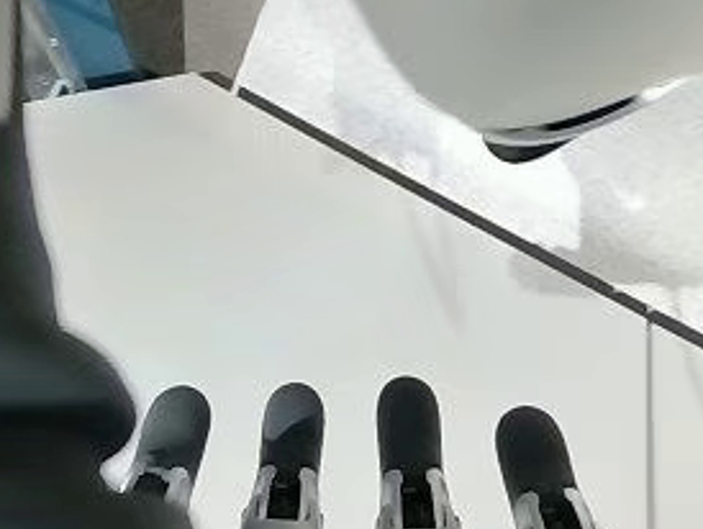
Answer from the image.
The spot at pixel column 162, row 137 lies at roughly 47.3 centimetres from the camera.
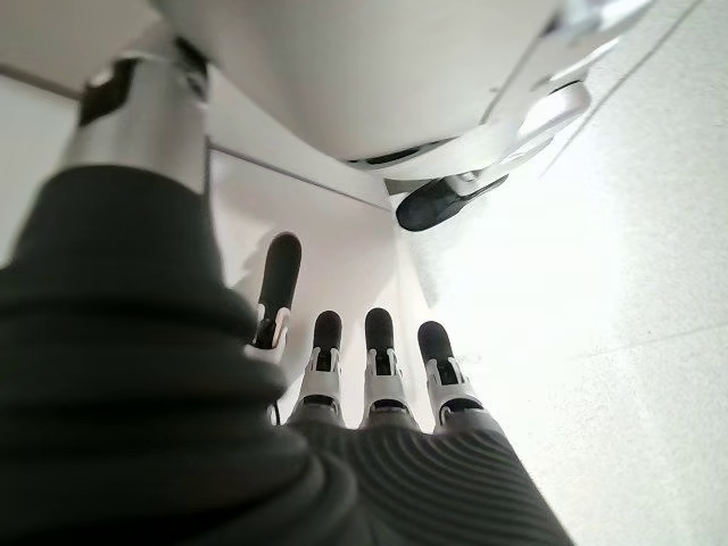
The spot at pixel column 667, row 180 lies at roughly 48.1 centimetres from the camera.
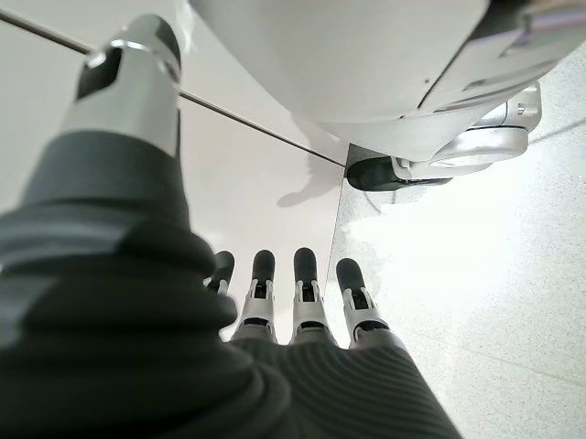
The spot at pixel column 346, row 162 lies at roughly 54.9 centimetres from the camera.
